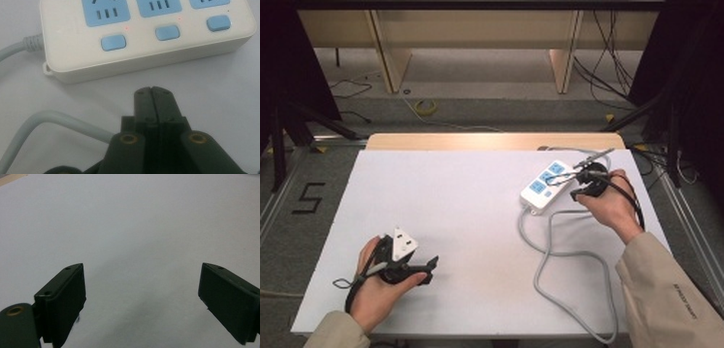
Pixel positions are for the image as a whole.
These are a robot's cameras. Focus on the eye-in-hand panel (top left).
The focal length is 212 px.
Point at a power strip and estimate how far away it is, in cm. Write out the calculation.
Position in the image: (146, 21)
Edge pixels: (43, 40), (249, 6)
Span in the image = √((249 - 43)² + (40 - 6)²) = 209 px
Physical span ≈ 16.4 cm
Distance from the camera = focal length × physical span / span in the image = 212 × 16.4 / 209 = 16.6 cm
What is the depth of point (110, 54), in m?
0.153
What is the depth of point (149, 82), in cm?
18.0
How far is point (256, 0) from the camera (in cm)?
20.8
